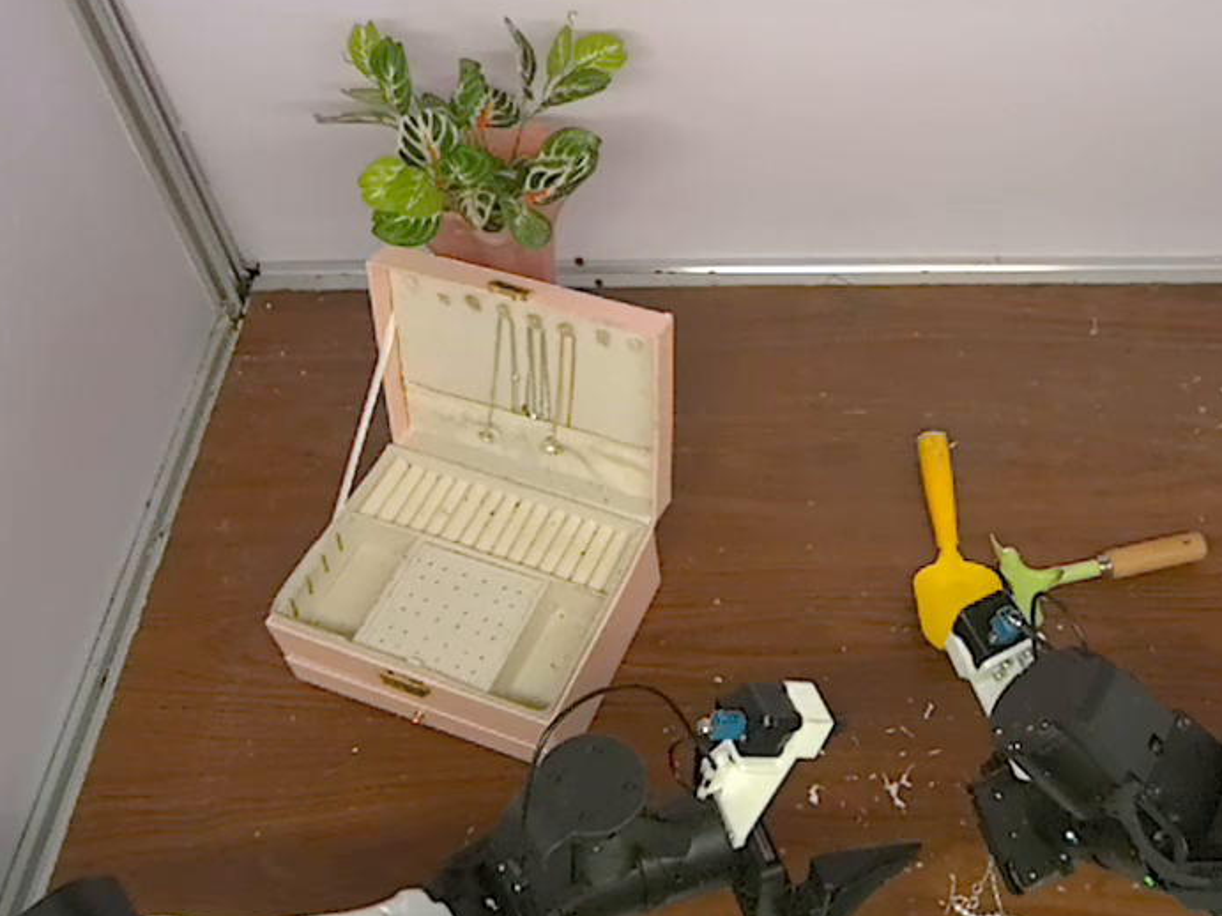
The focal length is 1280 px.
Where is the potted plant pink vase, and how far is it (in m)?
(476, 175), 0.906 m
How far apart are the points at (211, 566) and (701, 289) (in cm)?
49.6
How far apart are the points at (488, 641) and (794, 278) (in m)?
0.490
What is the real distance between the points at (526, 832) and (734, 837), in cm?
13.4
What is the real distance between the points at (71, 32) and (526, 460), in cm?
50.1
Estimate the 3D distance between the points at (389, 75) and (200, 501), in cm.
40.9
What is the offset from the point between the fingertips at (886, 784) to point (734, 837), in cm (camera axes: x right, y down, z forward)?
-8.9, 1.1, -5.9
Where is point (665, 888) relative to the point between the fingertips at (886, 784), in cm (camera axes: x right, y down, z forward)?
-12.6, 3.4, -7.1
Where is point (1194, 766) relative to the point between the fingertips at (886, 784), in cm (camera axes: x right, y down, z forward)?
11.9, -6.7, -18.9
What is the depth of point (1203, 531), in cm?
102.9
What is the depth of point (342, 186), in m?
0.871
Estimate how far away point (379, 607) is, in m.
0.929
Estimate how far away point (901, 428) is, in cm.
110.5
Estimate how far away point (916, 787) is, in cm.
91.2
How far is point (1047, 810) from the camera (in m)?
0.657
